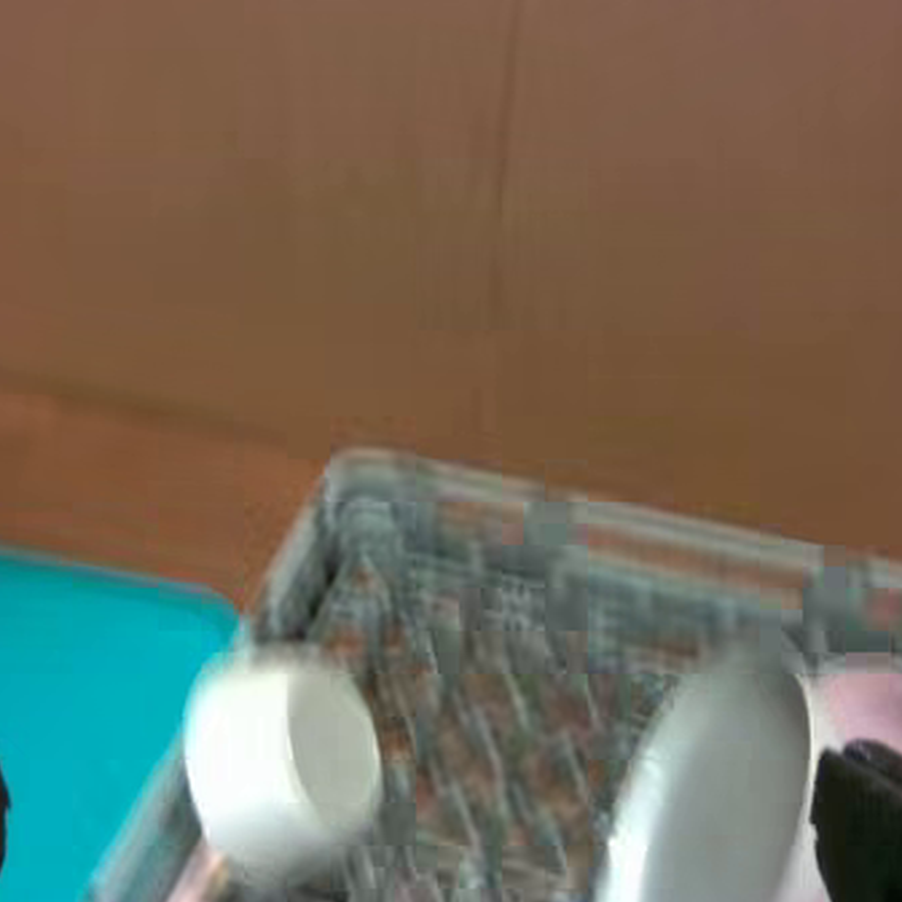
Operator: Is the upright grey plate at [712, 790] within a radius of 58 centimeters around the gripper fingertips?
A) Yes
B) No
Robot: A
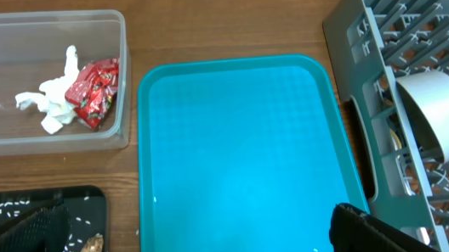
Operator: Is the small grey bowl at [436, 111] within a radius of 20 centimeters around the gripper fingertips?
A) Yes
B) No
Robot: B
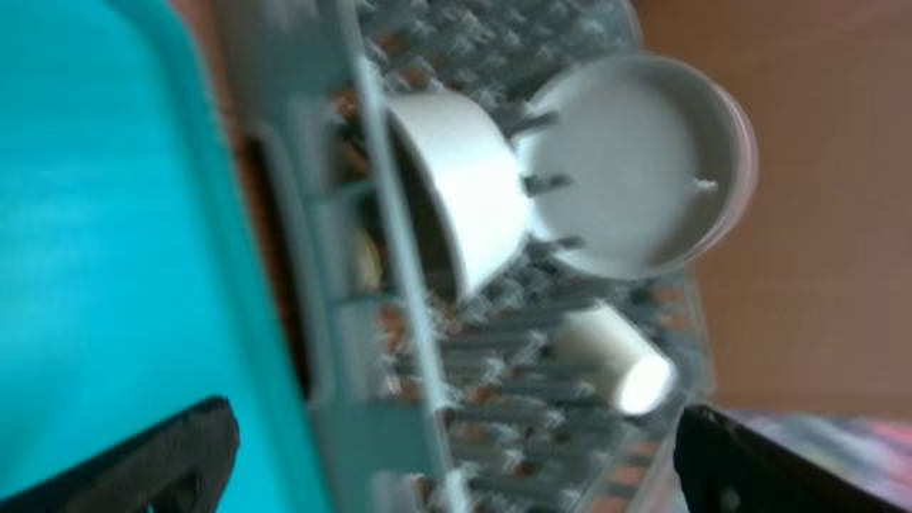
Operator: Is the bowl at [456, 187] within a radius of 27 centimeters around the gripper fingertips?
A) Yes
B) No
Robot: A
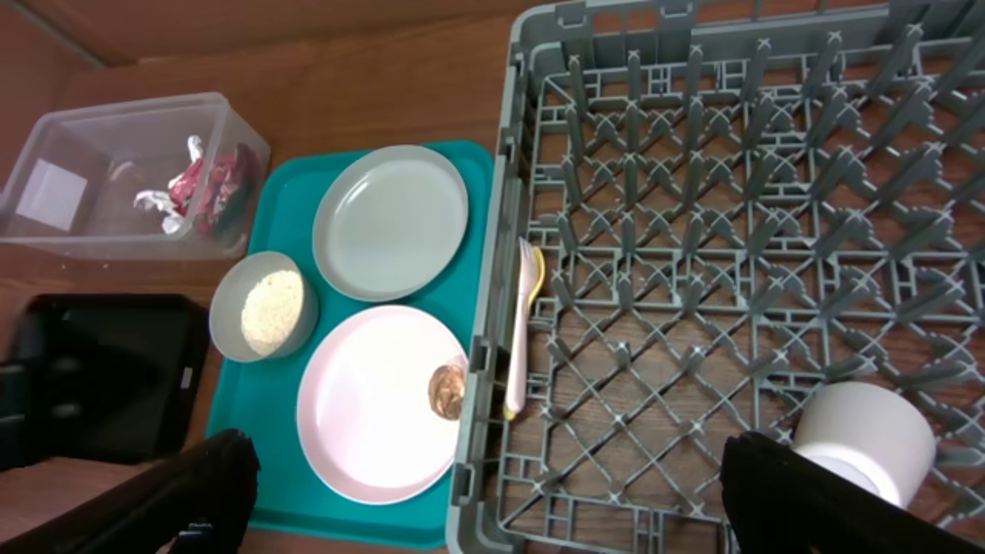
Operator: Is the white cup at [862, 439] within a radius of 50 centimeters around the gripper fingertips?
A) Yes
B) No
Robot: A
